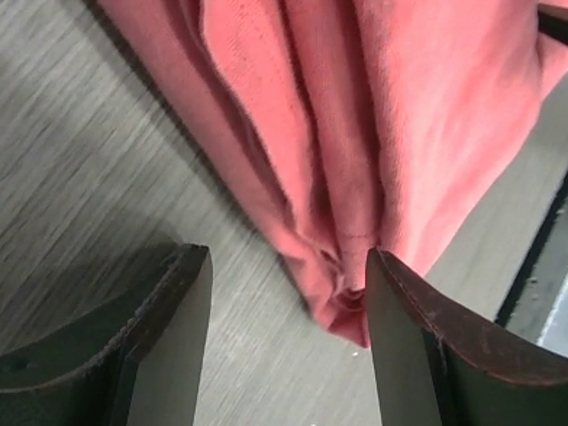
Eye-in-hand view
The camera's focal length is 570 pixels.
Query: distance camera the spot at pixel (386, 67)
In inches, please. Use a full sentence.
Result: The camera is separated from the spot at pixel (386, 67) by 5.1 in.
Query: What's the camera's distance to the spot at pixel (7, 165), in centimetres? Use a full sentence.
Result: The spot at pixel (7, 165) appears at a camera distance of 10.9 cm.
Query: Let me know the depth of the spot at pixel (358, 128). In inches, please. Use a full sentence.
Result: From the viewpoint of this photo, the spot at pixel (358, 128) is 5.7 in away.
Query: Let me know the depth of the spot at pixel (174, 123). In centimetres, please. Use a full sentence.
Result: The distance between the lens and the spot at pixel (174, 123) is 13.7 cm.
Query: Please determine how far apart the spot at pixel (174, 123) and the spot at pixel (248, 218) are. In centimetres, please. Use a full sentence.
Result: The spot at pixel (248, 218) lies at a distance from the spot at pixel (174, 123) of about 4.1 cm.
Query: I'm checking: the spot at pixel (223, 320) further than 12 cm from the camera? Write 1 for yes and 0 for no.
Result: 1
